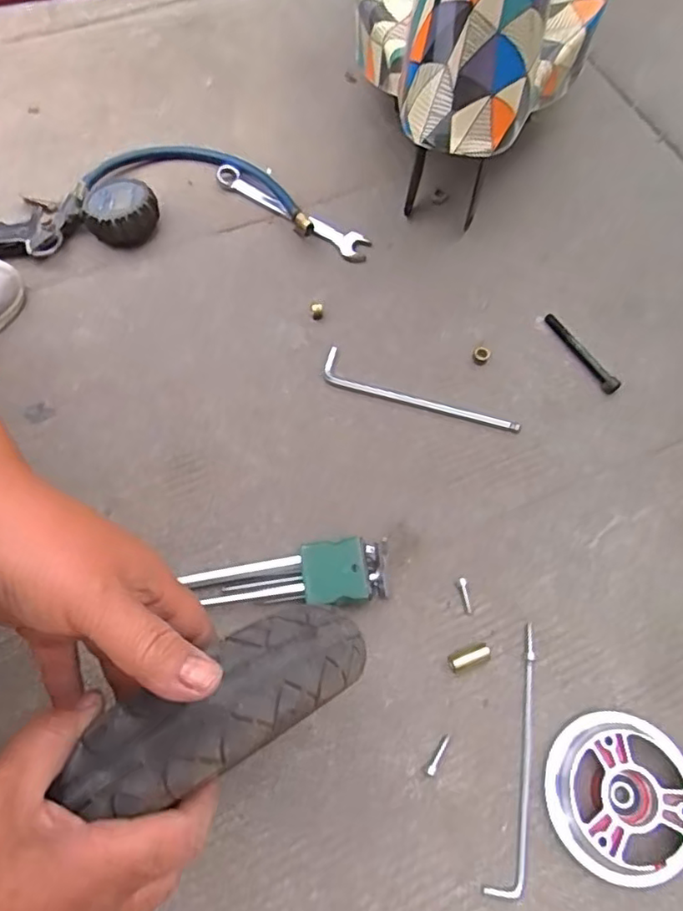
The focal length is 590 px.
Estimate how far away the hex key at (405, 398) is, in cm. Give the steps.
Edge pixels: (327, 354), (517, 434)
True size ≈ 18.8 cm
Apparent size = √((517 − 327)² + (434 − 354)²) = 206 px
Depth = focal length × true size / apparent size = 590 × 18.8 / 206 = 53.8 cm
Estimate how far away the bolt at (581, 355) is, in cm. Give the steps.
Edge pixels: (544, 318), (616, 391)
True size ≈ 9.8 cm
Apparent size = √((616 − 544)² + (391 − 318)²) = 103 px
Depth = focal length × true size / apparent size = 590 × 9.8 / 103 = 56.1 cm
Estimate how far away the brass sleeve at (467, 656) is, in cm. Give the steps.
Edge pixels: (448, 665), (491, 650)
True size ≈ 3.4 cm
Apparent size = √((491 − 448)² + (665 − 650)²) = 46 px
Depth = focal length × true size / apparent size = 590 × 3.4 / 46 = 43.6 cm
